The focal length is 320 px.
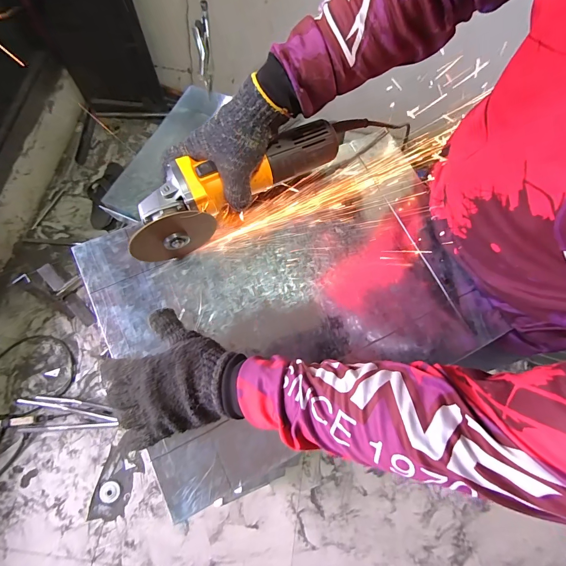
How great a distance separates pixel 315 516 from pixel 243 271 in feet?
3.288

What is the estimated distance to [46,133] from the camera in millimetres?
1276

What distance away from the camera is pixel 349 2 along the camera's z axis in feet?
0.956

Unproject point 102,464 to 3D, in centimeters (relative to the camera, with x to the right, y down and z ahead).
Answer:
(-58.0, 58.2, 101.6)

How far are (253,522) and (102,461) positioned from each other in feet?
1.711

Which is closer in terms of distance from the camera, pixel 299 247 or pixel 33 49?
pixel 299 247

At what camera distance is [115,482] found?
39.54 inches

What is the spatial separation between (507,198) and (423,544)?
1304mm

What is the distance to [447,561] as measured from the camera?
1064 millimetres

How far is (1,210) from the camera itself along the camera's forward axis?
1116mm

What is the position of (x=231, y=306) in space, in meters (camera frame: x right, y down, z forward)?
(-0.068, 0.031, 0.416)

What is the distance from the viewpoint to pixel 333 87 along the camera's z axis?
1.109ft

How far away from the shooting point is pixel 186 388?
33.1cm

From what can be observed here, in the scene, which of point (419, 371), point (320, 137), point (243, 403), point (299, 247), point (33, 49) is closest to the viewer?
point (419, 371)

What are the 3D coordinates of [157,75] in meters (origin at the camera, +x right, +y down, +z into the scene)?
(-0.559, -0.921, 1.405)

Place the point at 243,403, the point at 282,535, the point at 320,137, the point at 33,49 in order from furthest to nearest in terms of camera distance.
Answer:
the point at 33,49 → the point at 282,535 → the point at 320,137 → the point at 243,403

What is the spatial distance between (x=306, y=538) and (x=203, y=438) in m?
0.918

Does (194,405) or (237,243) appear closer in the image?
(194,405)

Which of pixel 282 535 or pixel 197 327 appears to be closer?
pixel 197 327

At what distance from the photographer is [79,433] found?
1036 mm

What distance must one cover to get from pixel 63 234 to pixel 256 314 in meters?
1.221

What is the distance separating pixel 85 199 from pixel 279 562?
4.941 ft

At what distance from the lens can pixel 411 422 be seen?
227mm
